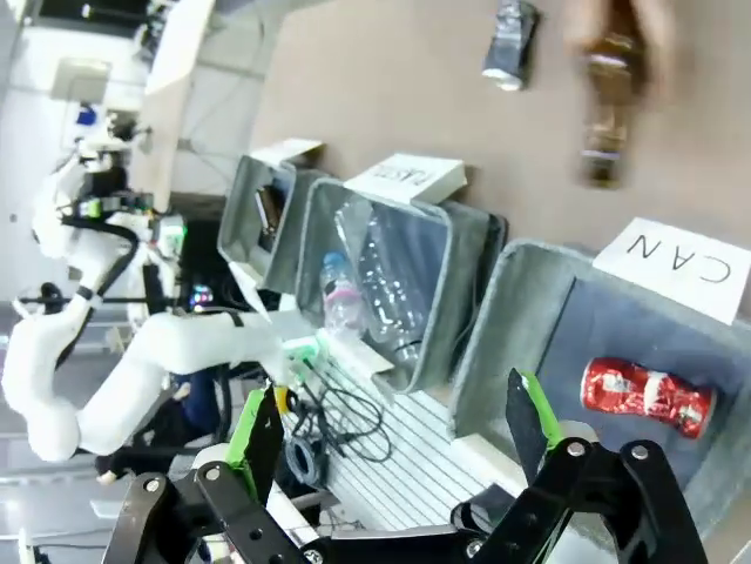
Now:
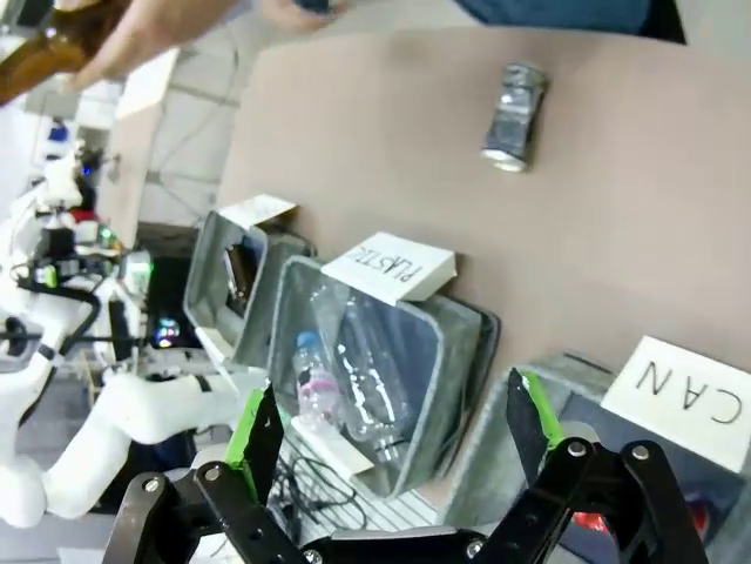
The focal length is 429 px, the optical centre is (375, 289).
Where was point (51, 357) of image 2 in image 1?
[89, 298]
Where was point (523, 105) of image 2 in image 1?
[516, 32]
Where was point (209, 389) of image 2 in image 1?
[241, 324]
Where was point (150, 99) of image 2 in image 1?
[179, 73]
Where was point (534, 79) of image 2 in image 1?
[525, 10]
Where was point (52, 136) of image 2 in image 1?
[80, 120]
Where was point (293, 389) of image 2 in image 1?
[320, 305]
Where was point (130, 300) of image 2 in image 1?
[164, 263]
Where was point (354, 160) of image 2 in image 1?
[374, 97]
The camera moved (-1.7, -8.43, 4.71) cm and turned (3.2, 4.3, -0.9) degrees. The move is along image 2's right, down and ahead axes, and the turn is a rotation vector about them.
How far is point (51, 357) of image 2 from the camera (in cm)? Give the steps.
Same point in image 1: (89, 298)
Lens distortion: too large to triangulate
Estimated depth ≈ 65.5 cm
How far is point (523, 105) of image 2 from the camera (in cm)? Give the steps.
Same point in image 1: (516, 32)
Lens distortion: too large to triangulate
Estimated depth ≈ 39.7 cm
